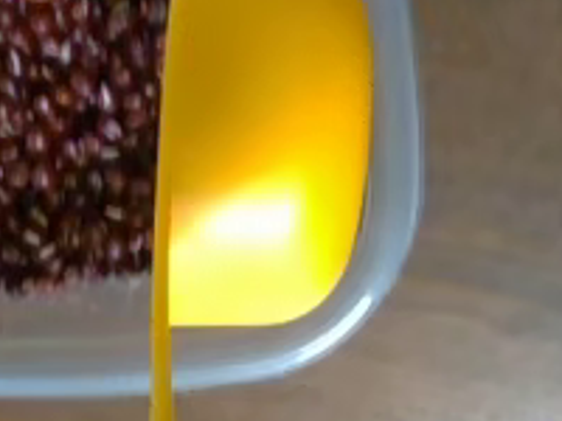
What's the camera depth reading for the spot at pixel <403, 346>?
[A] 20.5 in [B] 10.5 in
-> [B]
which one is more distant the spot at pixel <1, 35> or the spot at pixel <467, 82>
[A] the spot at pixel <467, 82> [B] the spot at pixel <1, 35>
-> [A]
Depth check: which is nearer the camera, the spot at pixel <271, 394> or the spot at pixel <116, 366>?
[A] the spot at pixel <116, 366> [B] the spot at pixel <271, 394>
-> [A]
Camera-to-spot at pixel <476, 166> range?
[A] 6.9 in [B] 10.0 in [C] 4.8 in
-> [B]
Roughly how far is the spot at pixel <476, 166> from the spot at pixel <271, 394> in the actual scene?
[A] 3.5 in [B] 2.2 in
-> [A]
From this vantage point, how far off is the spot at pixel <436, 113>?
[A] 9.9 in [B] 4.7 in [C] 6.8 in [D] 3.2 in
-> [A]
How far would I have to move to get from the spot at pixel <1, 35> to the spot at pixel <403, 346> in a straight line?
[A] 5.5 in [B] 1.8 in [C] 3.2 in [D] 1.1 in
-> [A]
